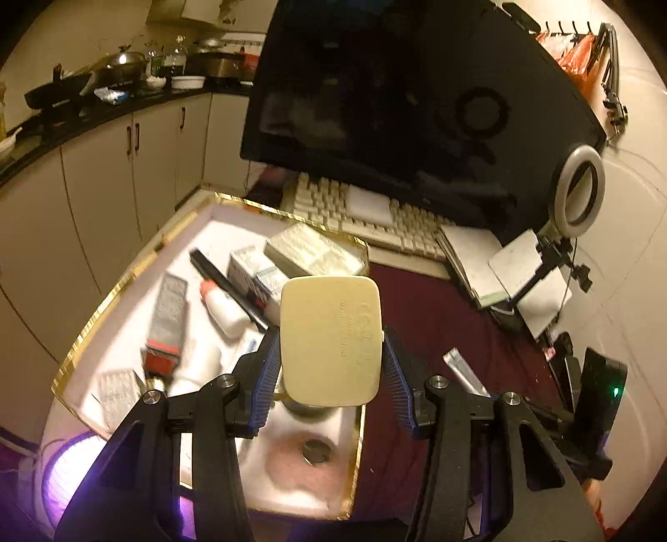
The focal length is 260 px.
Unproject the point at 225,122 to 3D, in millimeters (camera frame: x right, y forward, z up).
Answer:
(-648, 1301, 933)

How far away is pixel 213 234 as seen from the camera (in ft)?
0.996

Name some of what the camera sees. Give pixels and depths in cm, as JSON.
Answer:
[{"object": "cream case", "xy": [332, 340], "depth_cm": 10.8}, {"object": "gold-rimmed tray", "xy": [138, 267], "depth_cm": 18.7}]

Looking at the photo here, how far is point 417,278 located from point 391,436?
0.250 meters

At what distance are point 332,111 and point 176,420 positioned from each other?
40.3 cm

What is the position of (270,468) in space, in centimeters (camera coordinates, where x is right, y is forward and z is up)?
(-4.1, 13.7, -13.4)

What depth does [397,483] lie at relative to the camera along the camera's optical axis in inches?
6.42

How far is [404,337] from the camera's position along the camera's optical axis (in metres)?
0.292

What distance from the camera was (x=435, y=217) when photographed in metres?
0.483

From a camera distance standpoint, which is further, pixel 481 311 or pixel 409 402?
pixel 481 311

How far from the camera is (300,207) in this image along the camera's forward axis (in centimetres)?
37.1

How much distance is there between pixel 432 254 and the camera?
41.5 centimetres

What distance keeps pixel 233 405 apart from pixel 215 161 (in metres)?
1.773

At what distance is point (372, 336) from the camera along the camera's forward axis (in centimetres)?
10.8

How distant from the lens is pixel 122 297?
168 millimetres

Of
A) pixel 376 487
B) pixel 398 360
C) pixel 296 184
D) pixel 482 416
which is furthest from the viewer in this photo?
pixel 296 184

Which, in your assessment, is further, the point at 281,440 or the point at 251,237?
the point at 251,237

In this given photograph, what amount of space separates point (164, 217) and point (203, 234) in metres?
1.224
